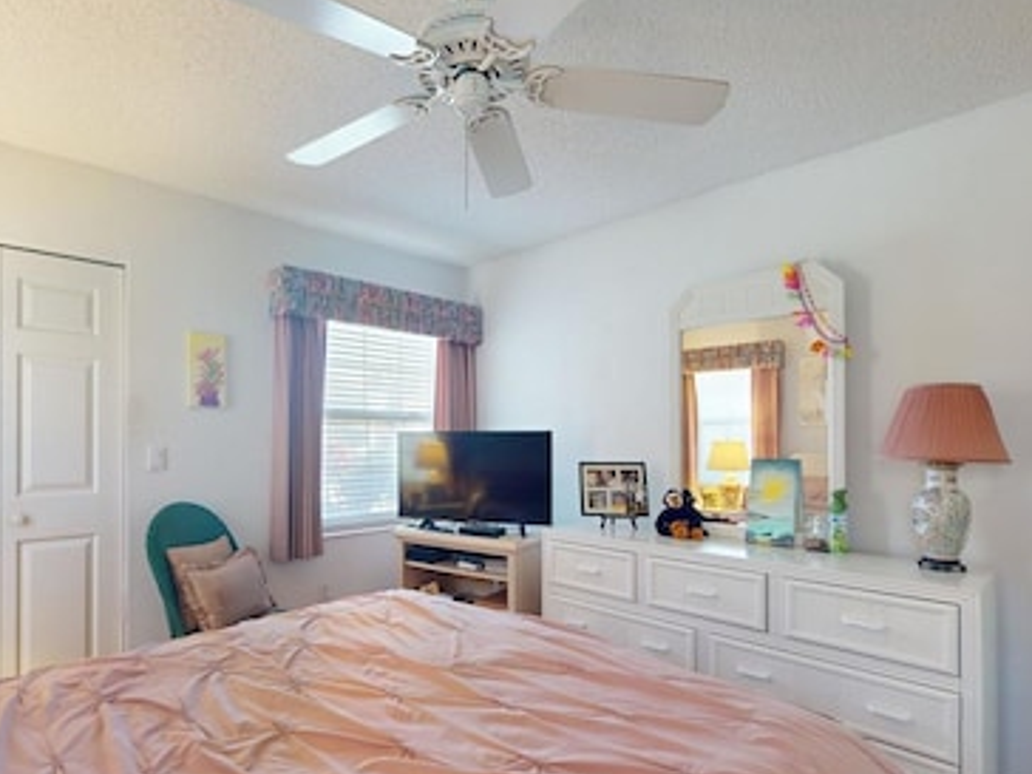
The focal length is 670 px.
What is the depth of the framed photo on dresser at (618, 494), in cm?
319.3
